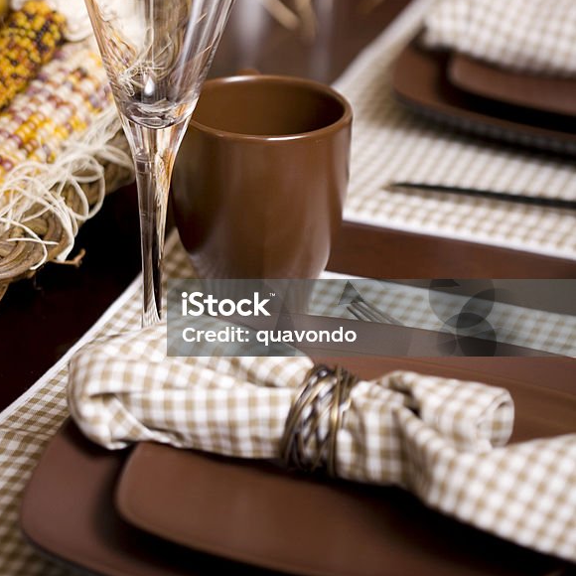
- Find the distance between the multicolored indian corn cob seen at x=11, y=64 and the camera.
- The multicolored indian corn cob seen at x=11, y=64 sits about 99.9 centimeters away.
- Guess how far the brown ceramic mug seen at x=263, y=178 is from the lens.
- About 84.4 centimeters from the camera.
- Nearer to camera: the point at x=575, y=8, or the crystal wine glass seen at x=156, y=41?
- Closer: the crystal wine glass seen at x=156, y=41
- Say how far the brown ceramic mug seen at x=263, y=178 is from the brown dinner plate seen at x=319, y=528.
- About 20.3 centimeters, straight-line.
